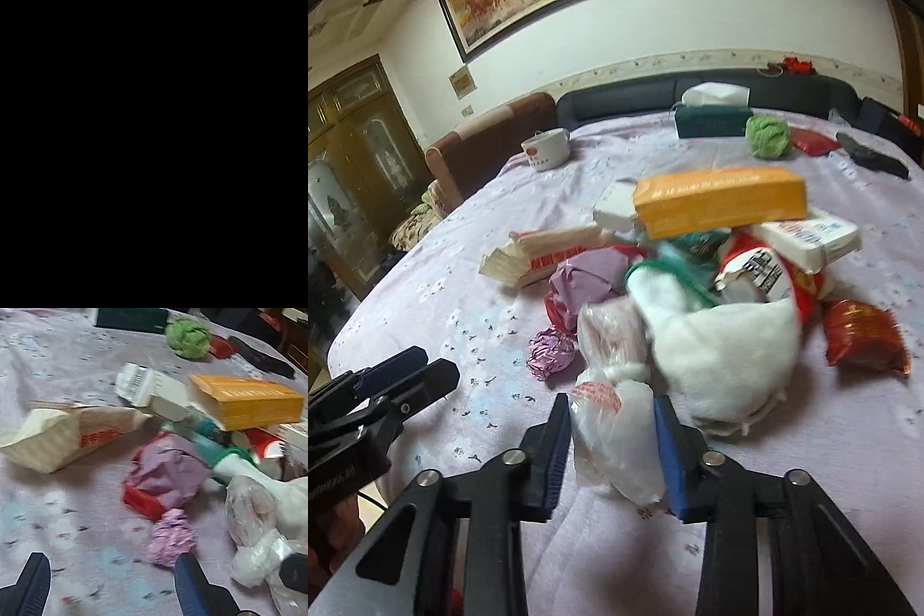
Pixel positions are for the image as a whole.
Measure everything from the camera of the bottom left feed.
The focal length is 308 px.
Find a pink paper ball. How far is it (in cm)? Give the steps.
Location: (172, 538)
Edge pixels: (146, 557), (189, 524)
Size in the image = sqrt((189 - 146)^2 + (557 - 524)^2) = 54 px
Real size ≈ 3.0 cm
Distance from the camera = focal length * real size / size in the image = 308 * 3.0 / 54 = 17.1 cm
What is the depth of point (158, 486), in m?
0.186
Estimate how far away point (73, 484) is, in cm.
20.7
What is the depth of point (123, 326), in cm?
51.9
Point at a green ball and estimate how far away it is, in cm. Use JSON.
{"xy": [188, 336], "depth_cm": 44.6}
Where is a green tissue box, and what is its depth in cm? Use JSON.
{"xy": [132, 316], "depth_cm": 50.8}
